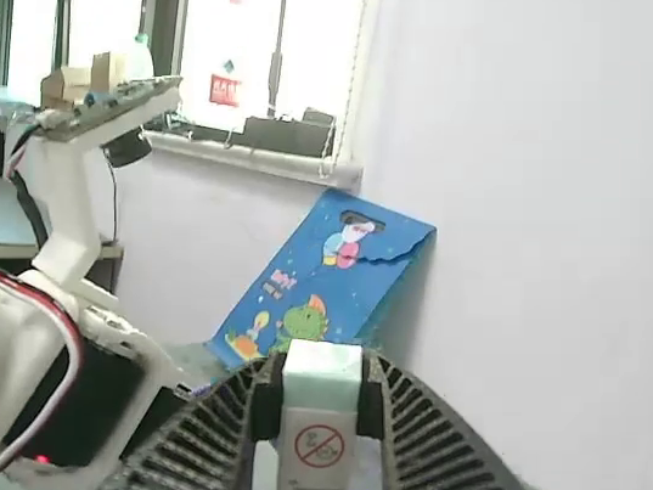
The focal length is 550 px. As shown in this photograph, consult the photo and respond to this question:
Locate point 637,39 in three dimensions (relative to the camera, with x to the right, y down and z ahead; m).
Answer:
(0.273, -0.180, 0.472)

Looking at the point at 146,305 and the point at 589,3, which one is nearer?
the point at 589,3

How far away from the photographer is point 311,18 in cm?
92.7

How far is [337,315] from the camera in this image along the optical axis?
61.1 cm

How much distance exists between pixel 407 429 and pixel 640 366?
44.2 centimetres

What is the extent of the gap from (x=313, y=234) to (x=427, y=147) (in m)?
0.181

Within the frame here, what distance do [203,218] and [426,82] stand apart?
50.4 centimetres

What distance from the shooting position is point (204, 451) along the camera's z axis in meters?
0.090

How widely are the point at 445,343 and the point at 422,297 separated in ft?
0.197

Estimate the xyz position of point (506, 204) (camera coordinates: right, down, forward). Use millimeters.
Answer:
(185, -41, 555)

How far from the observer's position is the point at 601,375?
47.5cm

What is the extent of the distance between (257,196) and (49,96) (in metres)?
1.034

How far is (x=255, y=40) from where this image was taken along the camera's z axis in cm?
105.6

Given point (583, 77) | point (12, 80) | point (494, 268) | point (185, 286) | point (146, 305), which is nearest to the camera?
point (583, 77)

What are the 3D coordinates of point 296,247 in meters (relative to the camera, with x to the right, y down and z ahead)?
(-0.039, 0.003, 0.710)

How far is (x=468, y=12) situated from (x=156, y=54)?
102.4cm

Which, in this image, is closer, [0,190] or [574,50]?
[574,50]

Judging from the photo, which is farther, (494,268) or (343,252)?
(343,252)

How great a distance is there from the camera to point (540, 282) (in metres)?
0.523

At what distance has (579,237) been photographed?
1.631ft

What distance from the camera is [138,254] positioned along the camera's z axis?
3.888 feet

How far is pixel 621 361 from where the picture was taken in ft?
1.520

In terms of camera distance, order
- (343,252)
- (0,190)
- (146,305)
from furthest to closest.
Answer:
(0,190)
(146,305)
(343,252)
